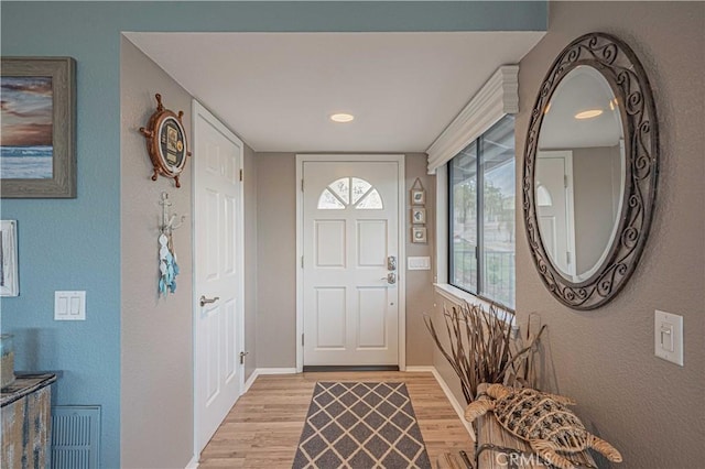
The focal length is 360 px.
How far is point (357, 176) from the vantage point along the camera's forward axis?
340 centimetres

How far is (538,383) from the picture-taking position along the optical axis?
1.51 m

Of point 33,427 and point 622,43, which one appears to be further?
point 33,427

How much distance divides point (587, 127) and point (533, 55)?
1.86 feet

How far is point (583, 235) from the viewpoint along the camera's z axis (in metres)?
1.16

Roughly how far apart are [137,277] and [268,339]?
6.82ft

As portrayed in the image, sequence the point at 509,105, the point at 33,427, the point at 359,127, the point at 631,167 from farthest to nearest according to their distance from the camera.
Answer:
1. the point at 359,127
2. the point at 509,105
3. the point at 33,427
4. the point at 631,167

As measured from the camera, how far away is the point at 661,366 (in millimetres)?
899

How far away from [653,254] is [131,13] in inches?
76.6

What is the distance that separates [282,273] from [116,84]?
2239 mm

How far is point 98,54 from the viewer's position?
4.58 feet

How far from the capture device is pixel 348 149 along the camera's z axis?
329 centimetres

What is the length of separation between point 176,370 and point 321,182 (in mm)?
2059

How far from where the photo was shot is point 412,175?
340 centimetres

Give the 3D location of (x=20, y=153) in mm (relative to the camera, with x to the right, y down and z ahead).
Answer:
(-1256, -306, 1345)

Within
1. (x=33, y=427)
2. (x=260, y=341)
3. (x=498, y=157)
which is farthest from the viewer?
(x=260, y=341)

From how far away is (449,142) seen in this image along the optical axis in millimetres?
2559

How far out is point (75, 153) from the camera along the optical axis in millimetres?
1377

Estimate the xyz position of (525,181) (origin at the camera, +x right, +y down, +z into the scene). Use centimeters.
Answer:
(75, -23, 153)

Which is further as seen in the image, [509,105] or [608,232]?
[509,105]

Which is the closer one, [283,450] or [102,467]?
[102,467]

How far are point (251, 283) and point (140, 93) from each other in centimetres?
200

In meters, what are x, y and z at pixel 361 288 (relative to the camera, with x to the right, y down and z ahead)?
(0.09, 0.52, 3.41)
